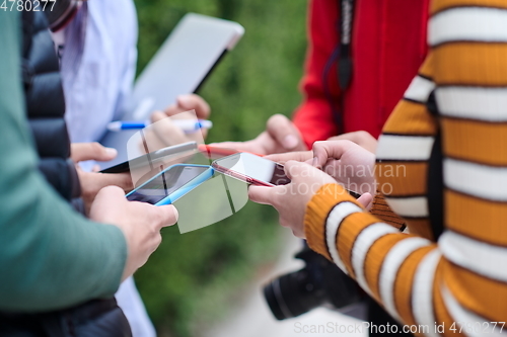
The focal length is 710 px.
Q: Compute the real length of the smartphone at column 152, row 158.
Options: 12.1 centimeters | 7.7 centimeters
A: 12.1 centimeters
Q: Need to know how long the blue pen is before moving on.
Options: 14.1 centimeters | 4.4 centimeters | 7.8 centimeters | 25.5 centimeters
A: 14.1 centimeters
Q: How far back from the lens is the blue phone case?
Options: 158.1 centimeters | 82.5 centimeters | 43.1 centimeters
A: 82.5 centimeters
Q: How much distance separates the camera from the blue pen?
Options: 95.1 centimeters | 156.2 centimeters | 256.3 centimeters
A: 95.1 centimeters
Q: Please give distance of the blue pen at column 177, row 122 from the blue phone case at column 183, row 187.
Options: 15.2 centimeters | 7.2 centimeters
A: 15.2 centimeters
